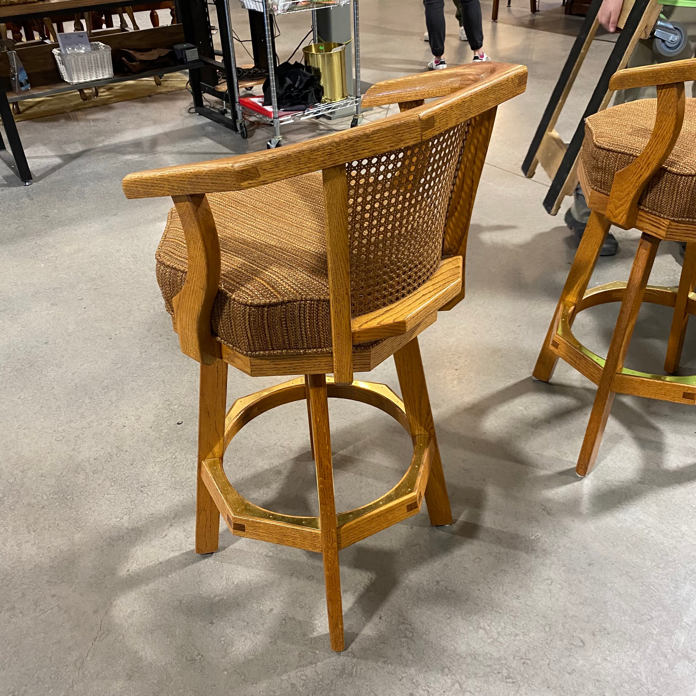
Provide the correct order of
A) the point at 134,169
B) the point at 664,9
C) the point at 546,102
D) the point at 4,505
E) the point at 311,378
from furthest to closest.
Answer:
the point at 546,102, the point at 134,169, the point at 664,9, the point at 4,505, the point at 311,378

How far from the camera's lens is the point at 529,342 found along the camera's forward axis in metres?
2.19

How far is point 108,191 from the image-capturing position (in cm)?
338

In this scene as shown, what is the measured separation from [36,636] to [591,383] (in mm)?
1553

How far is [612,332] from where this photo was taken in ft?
7.31

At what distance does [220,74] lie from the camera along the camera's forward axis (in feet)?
15.6

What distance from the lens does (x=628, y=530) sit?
1.55 meters

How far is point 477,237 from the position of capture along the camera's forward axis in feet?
9.21

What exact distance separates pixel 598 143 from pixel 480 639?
3.43 ft

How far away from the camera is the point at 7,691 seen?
1.27 meters

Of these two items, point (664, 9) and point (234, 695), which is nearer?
point (234, 695)

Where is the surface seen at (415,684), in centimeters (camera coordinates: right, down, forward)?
(12, 62, 126)

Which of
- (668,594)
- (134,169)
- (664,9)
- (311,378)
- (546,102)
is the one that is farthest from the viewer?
(546,102)

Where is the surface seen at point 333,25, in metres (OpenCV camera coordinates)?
(-0.09, -1.99, 4.25)

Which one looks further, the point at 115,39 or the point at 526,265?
the point at 115,39

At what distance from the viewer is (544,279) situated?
2.51 m

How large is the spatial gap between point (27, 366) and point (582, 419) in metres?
1.67

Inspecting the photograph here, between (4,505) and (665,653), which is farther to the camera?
(4,505)

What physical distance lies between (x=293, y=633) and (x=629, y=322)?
3.23 ft

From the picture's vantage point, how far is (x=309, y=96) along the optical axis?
3920 mm

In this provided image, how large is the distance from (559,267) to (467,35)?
306cm

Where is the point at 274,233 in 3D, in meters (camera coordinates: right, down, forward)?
(-0.12, -0.19, 1.15)

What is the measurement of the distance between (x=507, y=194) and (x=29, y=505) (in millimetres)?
2373
